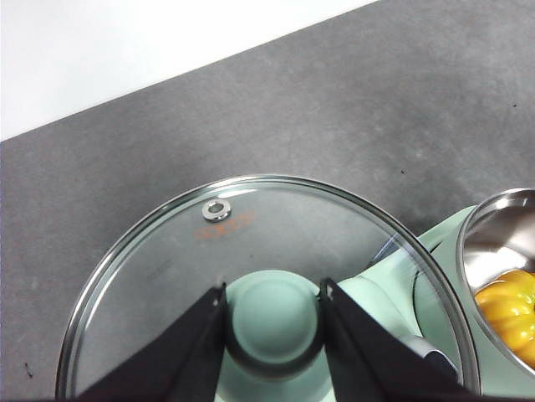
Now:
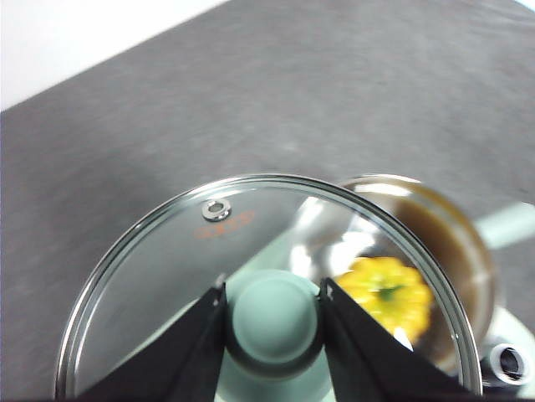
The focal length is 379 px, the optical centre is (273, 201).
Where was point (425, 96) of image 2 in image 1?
out of view
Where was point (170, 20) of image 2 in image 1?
[313, 19]
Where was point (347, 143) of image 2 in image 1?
[477, 159]
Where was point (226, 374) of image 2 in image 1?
moved
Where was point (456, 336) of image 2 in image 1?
moved
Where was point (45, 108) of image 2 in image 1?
[197, 85]
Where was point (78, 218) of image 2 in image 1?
hidden
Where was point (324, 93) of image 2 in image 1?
[457, 106]
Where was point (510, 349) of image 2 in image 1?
out of view
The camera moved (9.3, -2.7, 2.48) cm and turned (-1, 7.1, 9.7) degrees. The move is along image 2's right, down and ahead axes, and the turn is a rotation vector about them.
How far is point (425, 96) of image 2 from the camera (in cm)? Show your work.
In image 1: out of view, so can't triangulate
Estimated depth ≈ 56.0 cm
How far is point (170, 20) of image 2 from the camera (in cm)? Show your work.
In image 1: (313, 19)
Lens distortion: small
Corrected for the turn = (313, 19) rotated by (1, -7.1, -9.7) degrees = (234, 11)
Shift in x = 234 - 170 = 64 px
Pixels from centre = 234 - 273 = -39 px
Depth = (focal length * move right - pixels from centre * move ahead) / shift = (379 * 9.3 - (-39) * 2.48) / 64 = (3524.7 - (-96.72)) / 64 = 3621.42 / 64 = 56.6 cm
